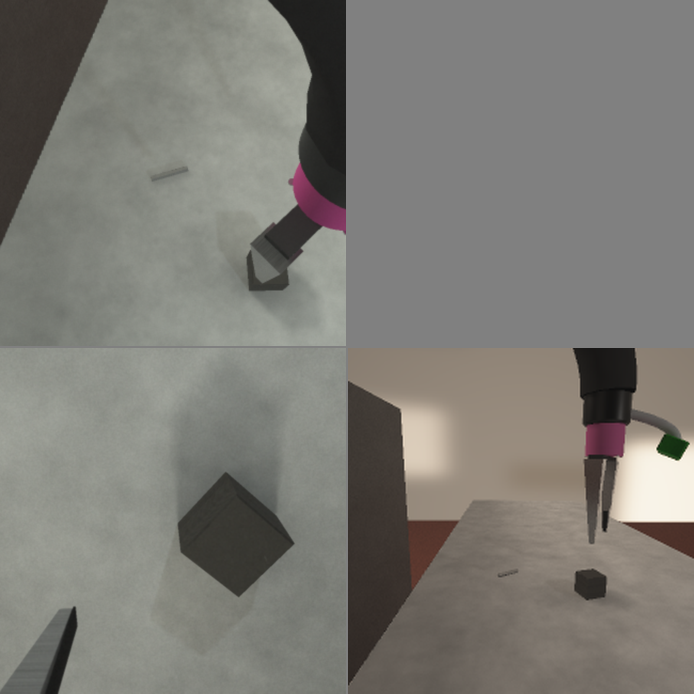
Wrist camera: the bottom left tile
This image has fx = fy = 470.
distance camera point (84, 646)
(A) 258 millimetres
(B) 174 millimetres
(A) 258 millimetres
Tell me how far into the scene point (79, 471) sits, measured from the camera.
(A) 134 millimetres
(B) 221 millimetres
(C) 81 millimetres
(B) 221 millimetres
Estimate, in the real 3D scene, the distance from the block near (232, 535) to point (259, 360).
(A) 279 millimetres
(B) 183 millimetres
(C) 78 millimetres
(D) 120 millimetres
(C) 78 millimetres
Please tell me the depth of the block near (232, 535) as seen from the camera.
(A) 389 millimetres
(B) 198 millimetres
(B) 198 millimetres
